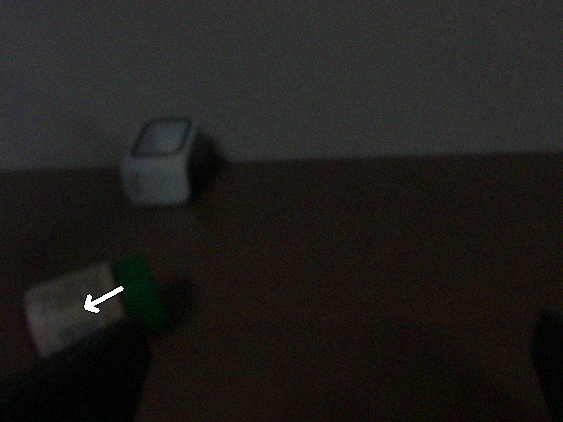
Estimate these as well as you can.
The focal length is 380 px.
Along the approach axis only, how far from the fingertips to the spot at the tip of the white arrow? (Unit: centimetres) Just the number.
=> 13.6
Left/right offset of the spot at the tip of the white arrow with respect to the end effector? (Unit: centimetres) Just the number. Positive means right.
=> -17.3
